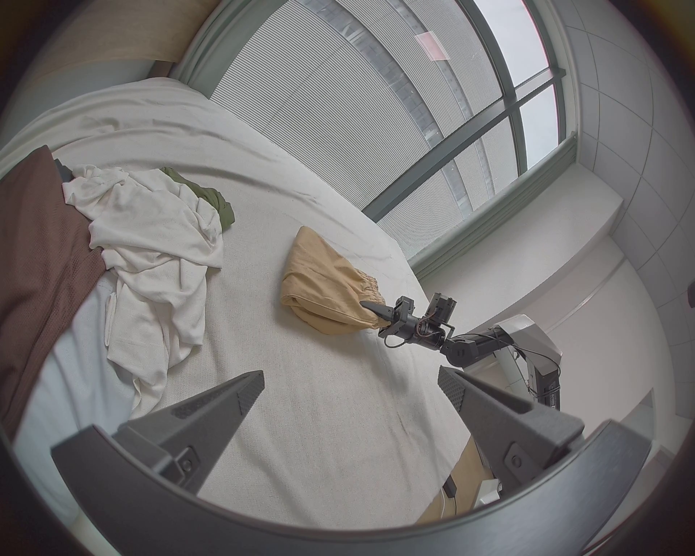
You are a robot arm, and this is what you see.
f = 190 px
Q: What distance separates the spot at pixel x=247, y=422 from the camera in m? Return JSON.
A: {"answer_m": 0.16}
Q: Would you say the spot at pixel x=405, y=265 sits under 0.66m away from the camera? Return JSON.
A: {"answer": false}
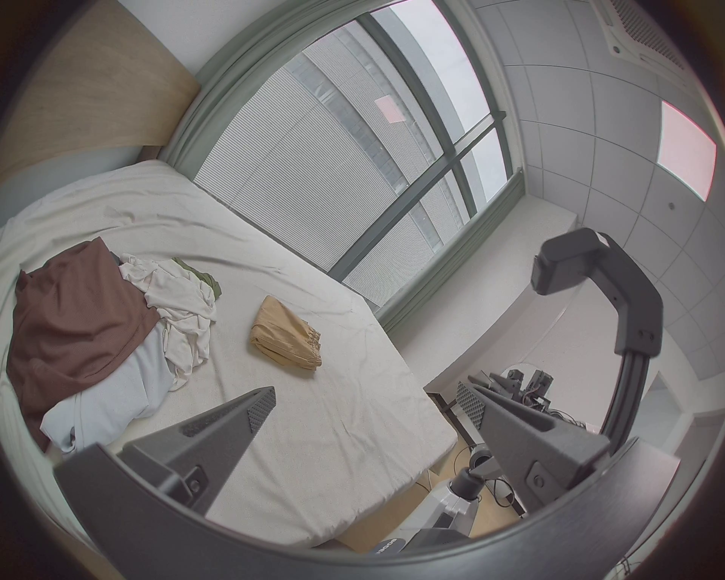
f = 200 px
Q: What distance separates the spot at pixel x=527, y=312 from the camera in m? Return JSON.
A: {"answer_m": 2.13}
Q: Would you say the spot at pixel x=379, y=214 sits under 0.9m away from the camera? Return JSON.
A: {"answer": false}
